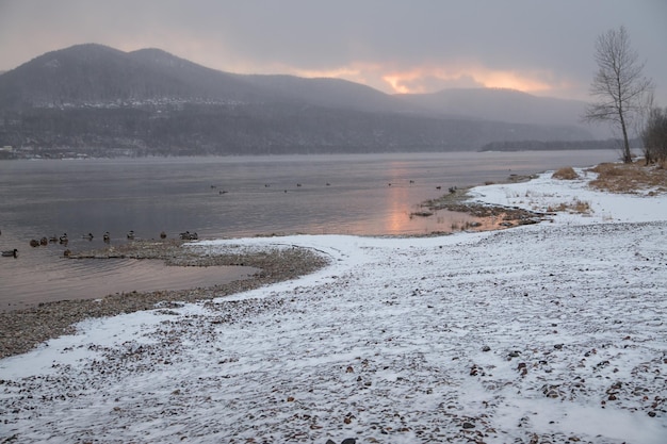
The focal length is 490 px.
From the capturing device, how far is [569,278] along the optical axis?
1483cm

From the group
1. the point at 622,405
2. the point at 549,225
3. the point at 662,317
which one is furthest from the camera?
the point at 549,225

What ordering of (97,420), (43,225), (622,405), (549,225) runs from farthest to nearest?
(43,225)
(549,225)
(97,420)
(622,405)

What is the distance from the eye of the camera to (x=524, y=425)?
6.38 m

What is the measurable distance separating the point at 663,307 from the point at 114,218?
4752 centimetres

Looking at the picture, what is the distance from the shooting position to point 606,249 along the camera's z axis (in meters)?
19.0

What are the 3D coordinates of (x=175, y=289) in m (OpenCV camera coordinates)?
(-7.01, 2.97, 21.67)

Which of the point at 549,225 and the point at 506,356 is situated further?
the point at 549,225

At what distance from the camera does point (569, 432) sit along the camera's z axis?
6090 millimetres

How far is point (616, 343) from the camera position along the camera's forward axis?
8.73 metres

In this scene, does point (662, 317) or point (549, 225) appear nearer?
point (662, 317)

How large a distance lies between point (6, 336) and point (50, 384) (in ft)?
16.6

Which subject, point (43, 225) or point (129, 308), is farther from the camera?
point (43, 225)

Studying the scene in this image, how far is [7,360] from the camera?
1191 cm

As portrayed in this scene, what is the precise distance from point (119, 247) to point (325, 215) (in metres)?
20.0

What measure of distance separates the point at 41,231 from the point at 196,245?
17988mm

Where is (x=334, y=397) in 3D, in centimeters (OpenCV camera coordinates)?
(1, 282, 785)

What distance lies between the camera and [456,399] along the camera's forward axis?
24.0 feet

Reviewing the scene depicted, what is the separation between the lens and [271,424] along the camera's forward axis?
7.12m

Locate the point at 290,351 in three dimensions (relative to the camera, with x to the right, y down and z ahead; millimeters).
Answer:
(-957, 2884, 10852)

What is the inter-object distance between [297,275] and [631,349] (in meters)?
15.6

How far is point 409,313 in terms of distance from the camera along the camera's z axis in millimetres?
12828

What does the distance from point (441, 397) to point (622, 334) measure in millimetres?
4169
